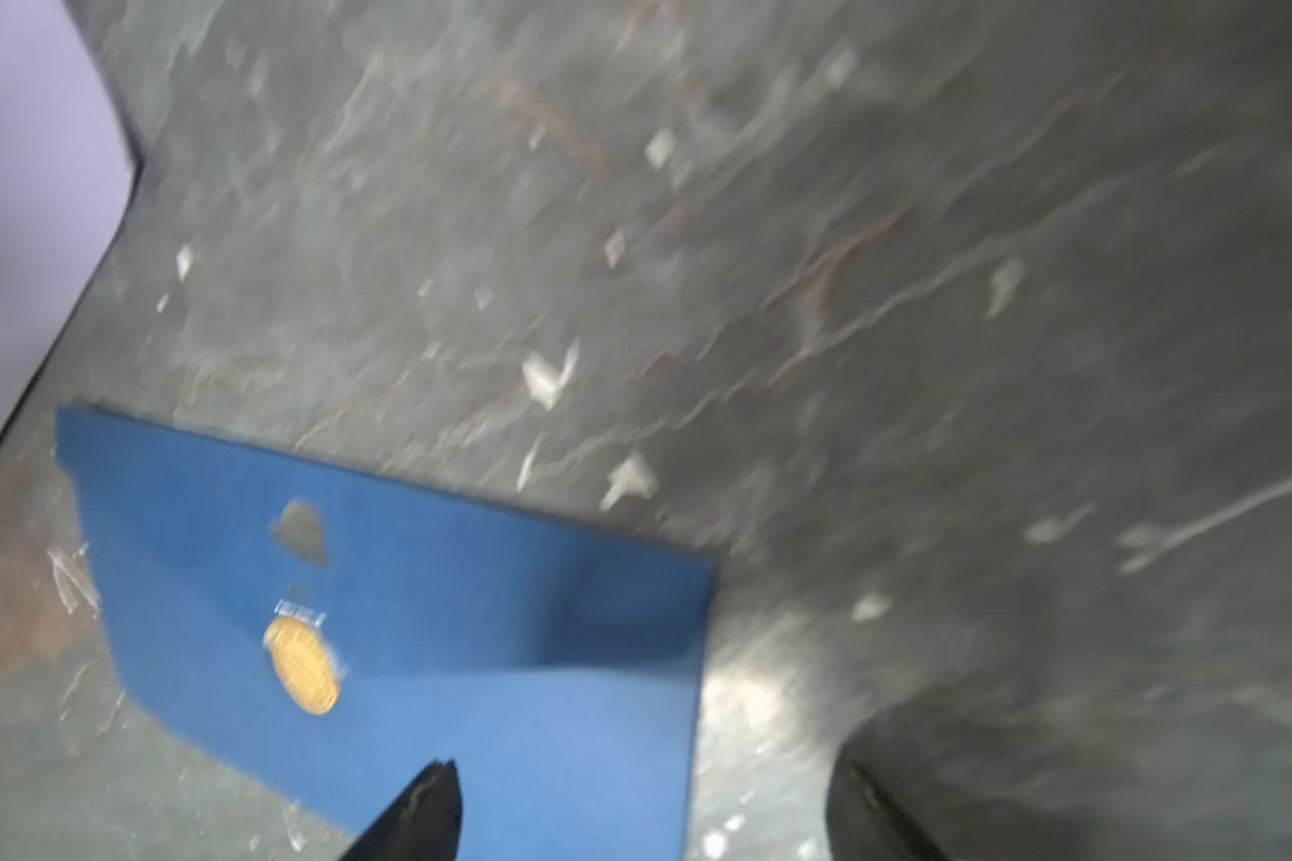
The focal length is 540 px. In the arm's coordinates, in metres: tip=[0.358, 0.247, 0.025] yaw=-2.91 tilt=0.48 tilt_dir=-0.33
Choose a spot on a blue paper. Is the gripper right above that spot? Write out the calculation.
Blue paper: pixel (516, 631)
Where the gripper would land: (680, 742)
Offset right in the image ~ -0.039 m
Offset up in the image ~ 0.014 m
Image right, in the arm's axes = (cos(yaw), sin(yaw)) = (cos(-2.91), sin(-2.91)) = (-0.973, -0.230)
Image up, in the arm's axes = (-sin(yaw), cos(yaw)) = (0.230, -0.973)
Move = offset right * image right + offset up * image up = -0.039 * (-0.973, -0.230) + 0.014 * (0.230, -0.973) = (0.041, -0.005) m
Goal = tip + move = (0.358, 0.247) + (0.041, -0.005) = (0.399, 0.242) m
Distance to move = sqrt(0.041**2 + (-0.005)**2) = 0.041 m
Lined up (within 0.02 m)? 0.041 >= 0.02, so no
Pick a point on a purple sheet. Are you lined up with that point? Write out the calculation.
Purple sheet: pixel (20, 154)
Where the gripper would land: (680, 742)
Offset right in the image ~ -0.203 m
Offset up in the image ~ 0.122 m
Image right, in the arm's axes = (cos(yaw), sin(yaw)) = (cos(-2.91), sin(-2.91)) = (-0.973, -0.230)
Image up, in the arm's axes = (-sin(yaw), cos(yaw)) = (0.230, -0.973)
Move = offset right * image right + offset up * image up = -0.203 * (-0.973, -0.230) + 0.122 * (0.230, -0.973) = (0.226, -0.072) m
Goal = tip + move = (0.358, 0.247) + (0.226, -0.072) = (0.584, 0.175) m
Distance to move = sqrt(0.226**2 + (-0.072)**2) = 0.237 m
Lined up (within 0.02 m)? 0.237 >= 0.02, so no
